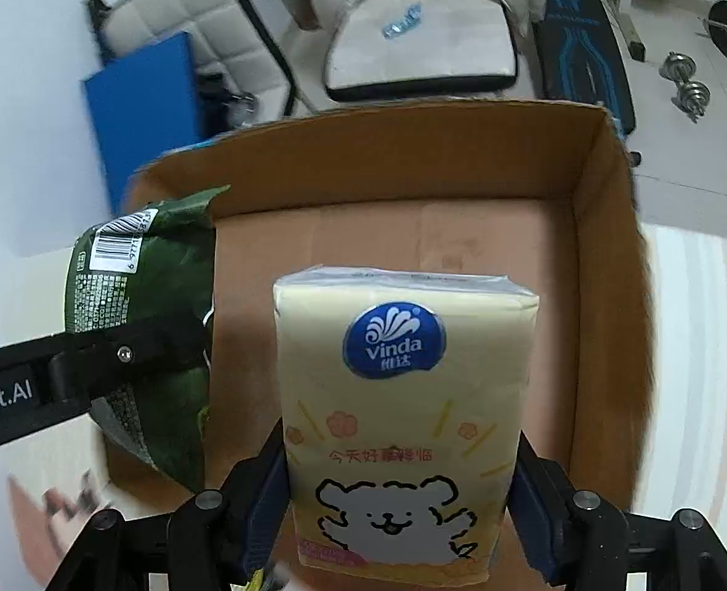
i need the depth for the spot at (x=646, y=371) It's roughly 122 mm from the lens.
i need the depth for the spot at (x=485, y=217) It's roughly 258 mm from the lens.
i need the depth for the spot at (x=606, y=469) It's roughly 145 mm from the lens.
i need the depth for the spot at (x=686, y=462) It's roughly 182 mm from the lens.
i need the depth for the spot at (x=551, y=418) It's roughly 216 mm from the lens.
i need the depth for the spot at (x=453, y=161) It's roughly 226 mm from the lens.
